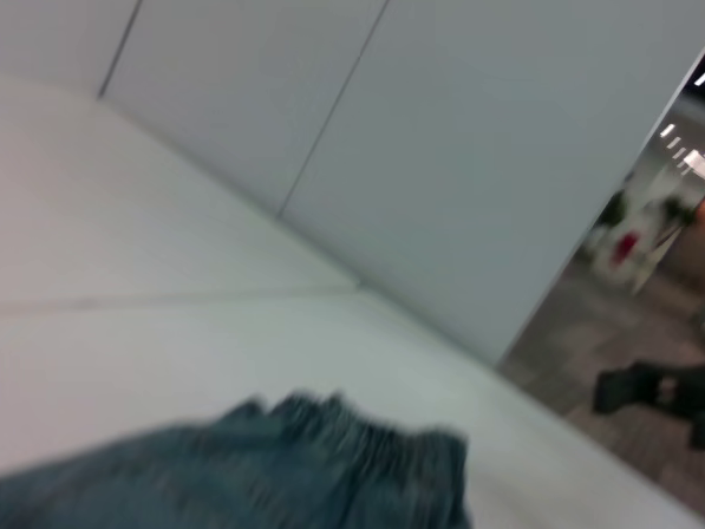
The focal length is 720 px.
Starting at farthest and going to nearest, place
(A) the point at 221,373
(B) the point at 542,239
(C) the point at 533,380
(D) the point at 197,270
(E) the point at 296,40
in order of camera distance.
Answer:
(C) the point at 533,380, (E) the point at 296,40, (B) the point at 542,239, (D) the point at 197,270, (A) the point at 221,373

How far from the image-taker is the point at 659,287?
20.073ft

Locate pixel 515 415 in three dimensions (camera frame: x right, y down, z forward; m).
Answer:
(0.179, 0.166, 0.794)

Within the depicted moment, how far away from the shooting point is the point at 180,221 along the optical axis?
32.71 inches

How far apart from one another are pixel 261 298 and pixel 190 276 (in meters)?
0.078

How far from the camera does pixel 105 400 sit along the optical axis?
1.492 ft

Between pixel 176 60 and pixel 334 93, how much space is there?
291 mm

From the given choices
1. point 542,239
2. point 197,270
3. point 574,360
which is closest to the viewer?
point 197,270

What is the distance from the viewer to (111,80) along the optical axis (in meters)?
1.185

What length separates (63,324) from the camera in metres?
0.512

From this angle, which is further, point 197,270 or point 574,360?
point 574,360

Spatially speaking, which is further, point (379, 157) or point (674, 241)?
point (674, 241)

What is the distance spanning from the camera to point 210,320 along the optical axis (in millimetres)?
635

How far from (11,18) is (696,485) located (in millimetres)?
3135

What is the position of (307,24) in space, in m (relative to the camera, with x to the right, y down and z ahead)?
(-0.062, -0.334, 1.004)

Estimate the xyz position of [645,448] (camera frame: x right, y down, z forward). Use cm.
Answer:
(130.0, 81.7, 322.2)

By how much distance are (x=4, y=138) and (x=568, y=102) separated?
0.637 meters

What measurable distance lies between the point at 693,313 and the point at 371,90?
5842mm

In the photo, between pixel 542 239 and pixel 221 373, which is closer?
pixel 221 373

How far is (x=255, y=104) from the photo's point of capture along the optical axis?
105.6 centimetres

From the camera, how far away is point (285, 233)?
3.269ft

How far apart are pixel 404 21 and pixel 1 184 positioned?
52.8 cm

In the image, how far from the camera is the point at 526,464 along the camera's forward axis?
684mm
